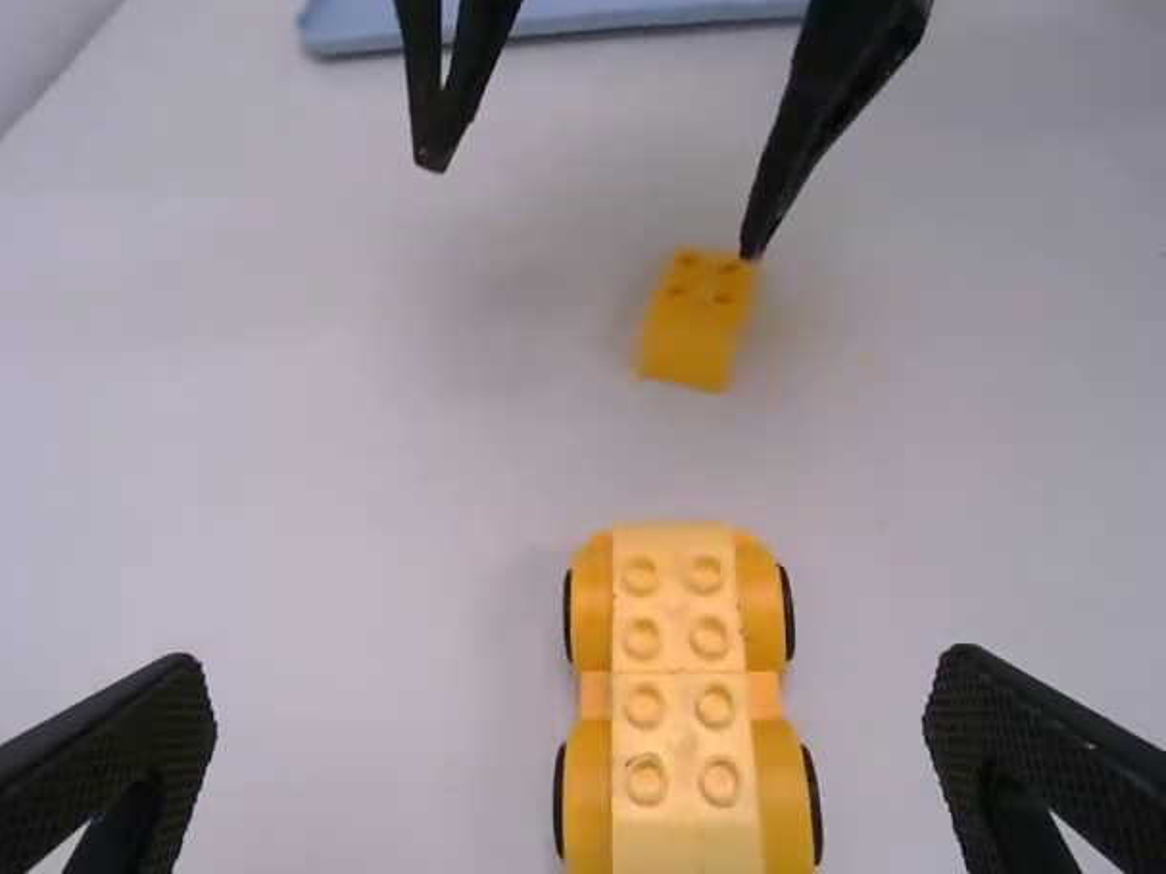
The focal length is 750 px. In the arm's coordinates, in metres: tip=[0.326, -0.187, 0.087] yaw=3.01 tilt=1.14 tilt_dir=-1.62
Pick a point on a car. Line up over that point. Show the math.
Car: at (688, 713)
Going straight down, the gripper lands at: (643, 822)
Gap right in the picture ≈ 0.011 m
Gap up in the picture ≈ 0.023 m
Picture right, in the arm's axes = (cos(yaw), sin(yaw)) = (cos(3.01), sin(3.01)) = (-0.991, 0.131)
Picture up, in the arm's axes = (-sin(yaw), cos(yaw)) = (-0.131, -0.991)
Move = gap right × picture right + gap up × picture up = 0.011 × (-0.991, 0.131) + 0.023 × (-0.131, -0.991) = (-0.014, -0.021) m
Goal = tip + move = (0.326, -0.187) + (-0.014, -0.021) = (0.312, -0.208) m
Length of the move = √((-0.014)² + (-0.021)²) = 0.025 m
Lined up before moving (within 0.02 m)? 0.025 ≥ 0.02, so no
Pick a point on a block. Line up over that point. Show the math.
Block: at (700, 321)
Going straight down, the gripper lands at: (643, 822)
Gap right in the picture ≈ 0.029 m
Gap up in the picture ≈ 0.157 m
Picture right, in the arm's axes = (cos(yaw), sin(yaw)) = (cos(3.01), sin(3.01)) = (-0.991, 0.131)
Picture up, in the arm's axes = (-sin(yaw), cos(yaw)) = (-0.131, -0.991)
Move = gap right × picture right + gap up × picture up = 0.029 × (-0.991, 0.131) + 0.157 × (-0.131, -0.991) = (-0.049, -0.152) m
Goal = tip + move = (0.326, -0.187) + (-0.049, -0.152) = (0.277, -0.339) m
Length of the move = √((-0.049)² + (-0.152)²) = 0.160 m
Lined up before moving (within 0.02 m)? 0.160 ≥ 0.02, so no
